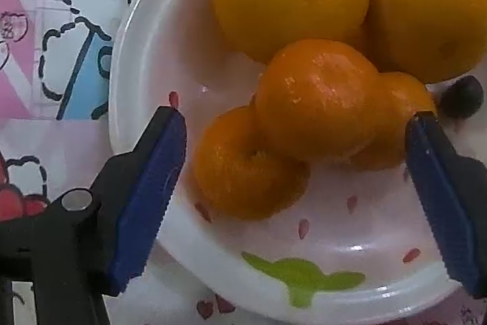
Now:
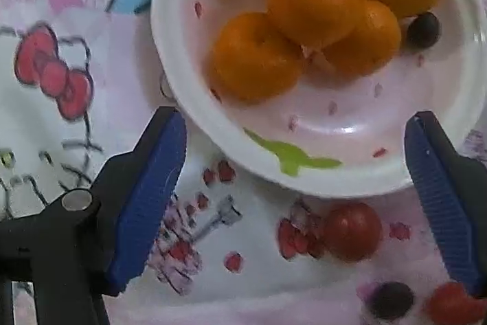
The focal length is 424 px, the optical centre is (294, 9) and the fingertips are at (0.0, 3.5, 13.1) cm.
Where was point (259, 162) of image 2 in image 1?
[262, 298]
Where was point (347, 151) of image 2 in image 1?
[372, 260]
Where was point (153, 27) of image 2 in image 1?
[113, 141]
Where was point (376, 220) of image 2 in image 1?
out of view
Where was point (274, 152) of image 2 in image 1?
[281, 279]
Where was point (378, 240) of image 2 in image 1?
out of view
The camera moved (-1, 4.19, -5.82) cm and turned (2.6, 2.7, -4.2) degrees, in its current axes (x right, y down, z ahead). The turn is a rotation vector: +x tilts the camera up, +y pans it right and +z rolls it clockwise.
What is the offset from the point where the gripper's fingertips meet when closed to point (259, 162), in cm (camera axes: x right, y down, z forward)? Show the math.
Match in image 1: (262, 298)
Lens distortion: too large to triangulate
Depth ≈ 18.3 cm
Right of the camera ≈ -1.6 cm
Down from the camera ≈ 6.9 cm
Offset = (right, down, depth) − fingertips = (-1.6, 6.9, 18.3) − (0.0, 3.5, 13.1) = (-1.6, 3.4, 5.2) cm
Would closing now pinch that exact spot? no
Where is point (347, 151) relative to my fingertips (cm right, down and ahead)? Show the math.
Match in image 1: (372, 260)
Lens distortion: too large to triangulate
Depth ≈ 21.4 cm
Right of the camera ≈ 2.8 cm
Down from the camera ≈ 7.5 cm
Offset = (right, down, depth) − fingertips = (2.8, 7.5, 21.4) − (0.0, 3.5, 13.1) = (2.8, 4.0, 8.3) cm
Would closing now pinch that exact spot? no
